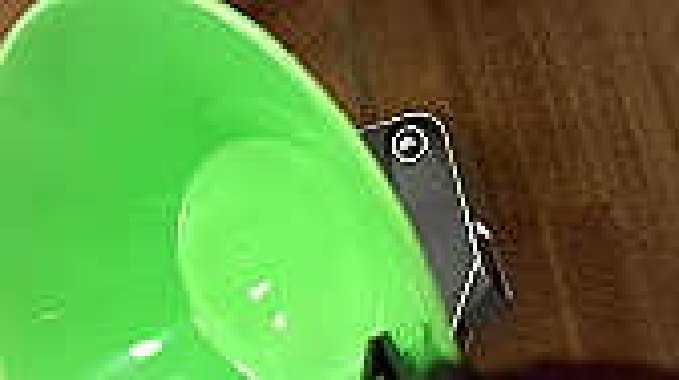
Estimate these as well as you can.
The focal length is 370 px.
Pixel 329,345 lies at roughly 16 centimetres from the camera.
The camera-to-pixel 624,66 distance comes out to 71 centimetres.
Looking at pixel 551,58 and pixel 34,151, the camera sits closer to pixel 34,151.
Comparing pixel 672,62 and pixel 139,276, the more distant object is pixel 672,62.
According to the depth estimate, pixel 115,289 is 18 centimetres from the camera.
